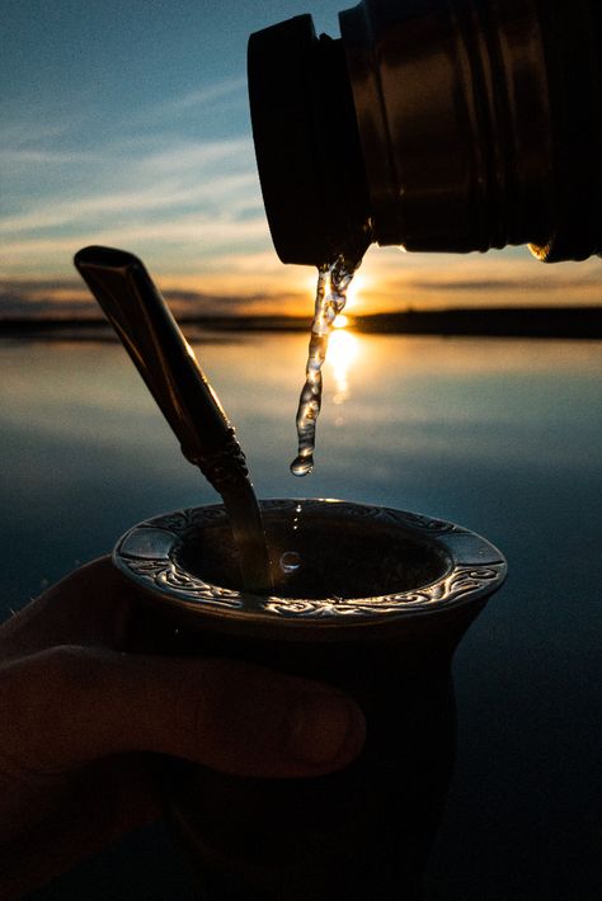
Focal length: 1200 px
<question>Could you estimate how far the engraved metal trim is from the camera in centimeters?</question>
<answer>25.5 cm.</answer>
<question>How big is the thermos lid along its longest side in centimeters?</question>
<answer>5.1 cm.</answer>
<question>What's the overall length of the engraved metal trim in centimeters?</question>
<answer>8.7 cm.</answer>
